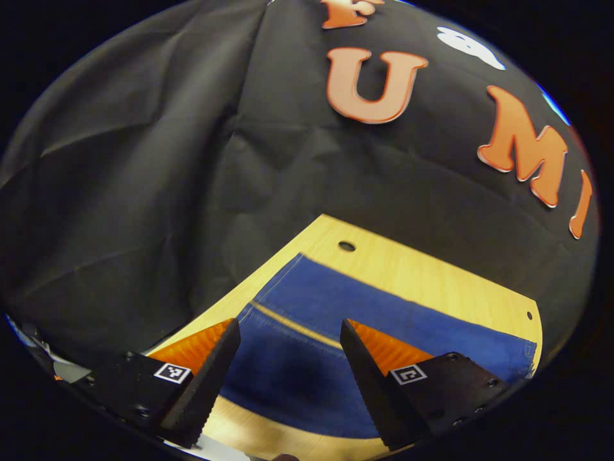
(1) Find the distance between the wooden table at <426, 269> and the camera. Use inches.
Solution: 23 in
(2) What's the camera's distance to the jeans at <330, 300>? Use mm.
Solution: 398 mm
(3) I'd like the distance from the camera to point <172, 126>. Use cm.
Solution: 44 cm
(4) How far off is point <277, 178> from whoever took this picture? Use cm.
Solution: 78 cm
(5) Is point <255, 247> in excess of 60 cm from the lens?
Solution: Yes
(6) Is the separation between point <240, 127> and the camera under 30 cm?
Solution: No
